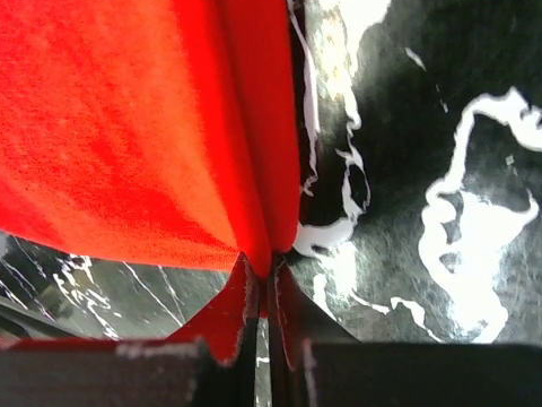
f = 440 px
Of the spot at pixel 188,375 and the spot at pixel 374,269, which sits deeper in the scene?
The spot at pixel 374,269

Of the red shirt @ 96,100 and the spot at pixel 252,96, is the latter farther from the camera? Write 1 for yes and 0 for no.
0

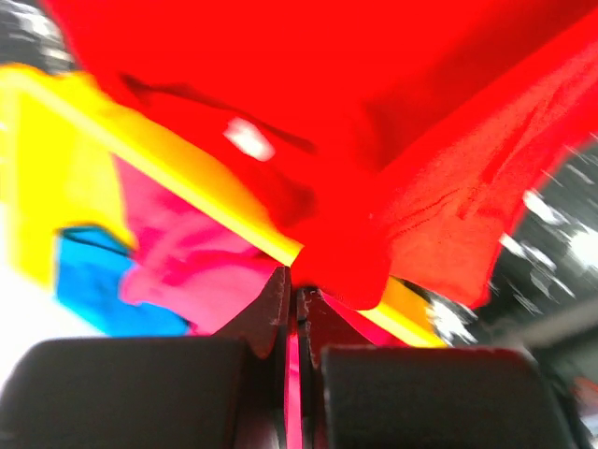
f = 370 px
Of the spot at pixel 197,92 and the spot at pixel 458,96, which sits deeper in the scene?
The spot at pixel 197,92

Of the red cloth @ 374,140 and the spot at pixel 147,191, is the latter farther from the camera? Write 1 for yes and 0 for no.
1

